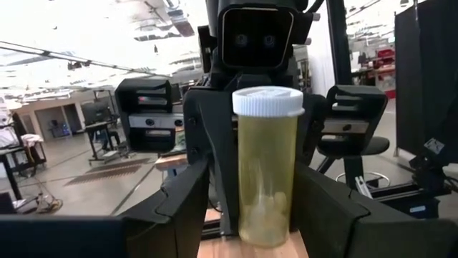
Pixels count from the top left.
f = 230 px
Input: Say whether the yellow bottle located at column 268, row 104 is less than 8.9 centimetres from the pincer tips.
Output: yes
